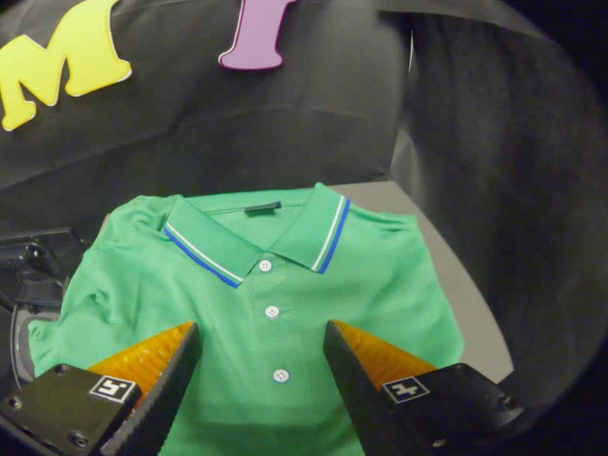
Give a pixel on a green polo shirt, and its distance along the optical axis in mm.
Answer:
(260, 295), 157 mm

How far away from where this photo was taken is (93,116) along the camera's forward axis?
0.349 metres

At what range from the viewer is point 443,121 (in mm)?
451

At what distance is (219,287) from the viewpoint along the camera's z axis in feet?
0.522

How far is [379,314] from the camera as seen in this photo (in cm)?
15.1

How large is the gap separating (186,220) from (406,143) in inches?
22.99

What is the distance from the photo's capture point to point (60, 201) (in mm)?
450

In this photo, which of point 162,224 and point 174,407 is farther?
point 162,224

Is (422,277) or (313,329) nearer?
(313,329)

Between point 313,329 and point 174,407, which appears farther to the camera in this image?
point 313,329

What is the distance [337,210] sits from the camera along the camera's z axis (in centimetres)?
22.0

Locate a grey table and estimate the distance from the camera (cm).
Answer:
[463,280], 20.3 cm

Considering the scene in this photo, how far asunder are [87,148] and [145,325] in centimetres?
57.3

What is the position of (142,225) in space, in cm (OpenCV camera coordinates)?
(-14.0, -0.2, 18.6)

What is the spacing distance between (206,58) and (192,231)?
46.9cm

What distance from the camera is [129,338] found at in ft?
0.369

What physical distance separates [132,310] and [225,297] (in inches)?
2.61

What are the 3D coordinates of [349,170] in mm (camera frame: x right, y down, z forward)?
(127, -178, 662)

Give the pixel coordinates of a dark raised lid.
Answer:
[22, 260]

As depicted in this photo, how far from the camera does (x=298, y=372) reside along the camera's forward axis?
120mm
